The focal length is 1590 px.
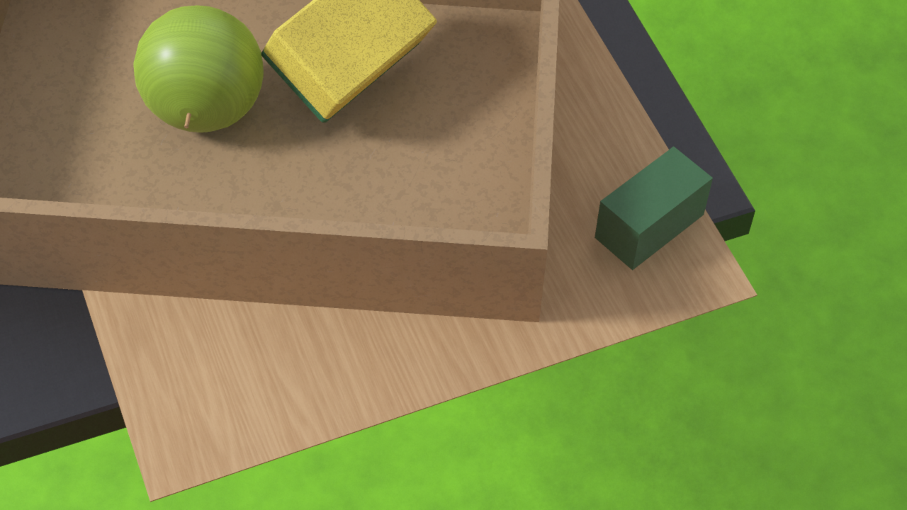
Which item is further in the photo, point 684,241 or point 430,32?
point 430,32

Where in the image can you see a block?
(652, 207)

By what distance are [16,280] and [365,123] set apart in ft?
0.787

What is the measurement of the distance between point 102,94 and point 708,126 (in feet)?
4.444

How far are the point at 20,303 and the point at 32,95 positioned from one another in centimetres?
16.0

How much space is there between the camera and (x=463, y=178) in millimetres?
1005

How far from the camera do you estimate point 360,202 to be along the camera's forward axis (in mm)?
993

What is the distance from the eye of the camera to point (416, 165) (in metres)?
1.011

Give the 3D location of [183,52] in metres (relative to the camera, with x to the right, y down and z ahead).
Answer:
(-0.163, -0.122, 0.962)

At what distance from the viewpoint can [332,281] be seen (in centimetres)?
92.8

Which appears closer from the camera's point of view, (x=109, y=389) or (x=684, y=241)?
(x=109, y=389)

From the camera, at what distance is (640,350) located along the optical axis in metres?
2.041

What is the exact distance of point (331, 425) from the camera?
0.906 metres

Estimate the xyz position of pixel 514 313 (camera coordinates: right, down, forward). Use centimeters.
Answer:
(3.6, 3.5, 94.2)

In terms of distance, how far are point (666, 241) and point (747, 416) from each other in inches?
41.62

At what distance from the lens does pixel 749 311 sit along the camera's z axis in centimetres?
207.8

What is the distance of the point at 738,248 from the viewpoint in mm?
2135

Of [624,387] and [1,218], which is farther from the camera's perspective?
[624,387]
